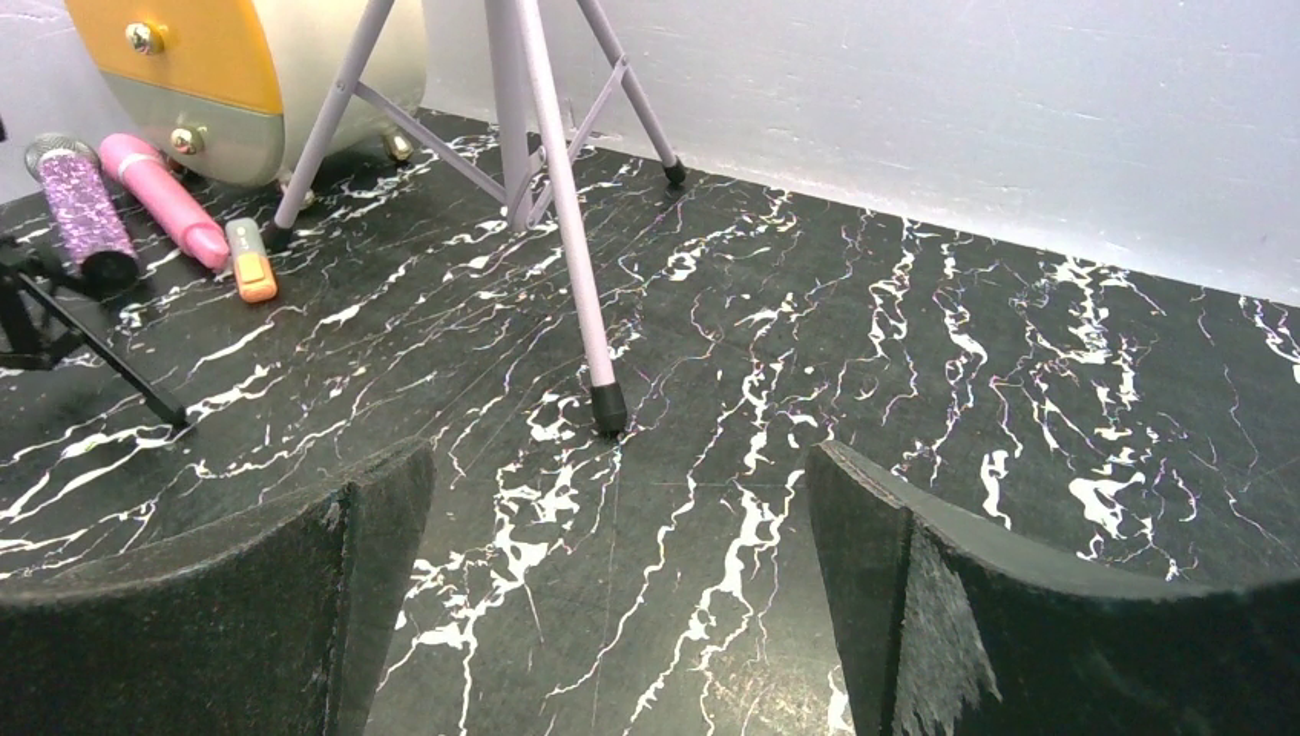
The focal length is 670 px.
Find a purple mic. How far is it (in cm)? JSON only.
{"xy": [60, 157], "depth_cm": 53.8}
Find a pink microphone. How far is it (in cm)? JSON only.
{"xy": [132, 161], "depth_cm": 55.7}
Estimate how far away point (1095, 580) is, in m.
0.067
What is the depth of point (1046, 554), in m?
0.082
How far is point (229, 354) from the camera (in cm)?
42.8
